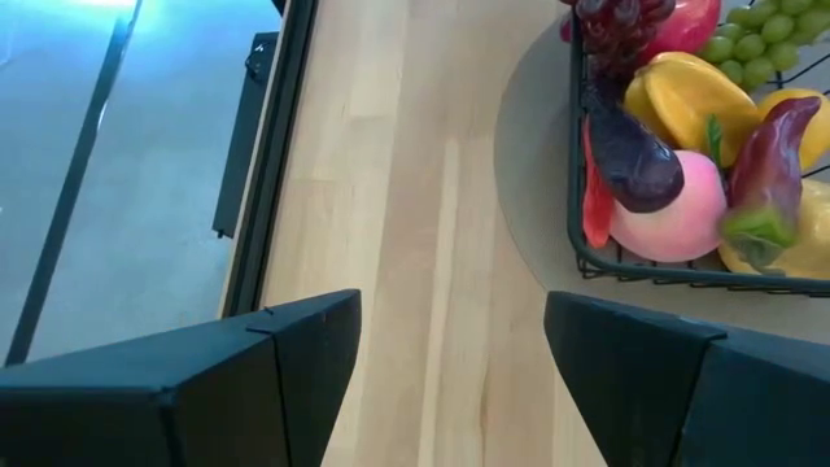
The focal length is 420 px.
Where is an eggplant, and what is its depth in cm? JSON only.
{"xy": [638, 162], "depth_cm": 23.5}
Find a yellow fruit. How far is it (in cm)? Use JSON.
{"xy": [693, 92], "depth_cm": 28.2}
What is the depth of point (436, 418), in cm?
31.1
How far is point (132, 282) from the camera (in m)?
1.33
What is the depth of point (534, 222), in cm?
34.2
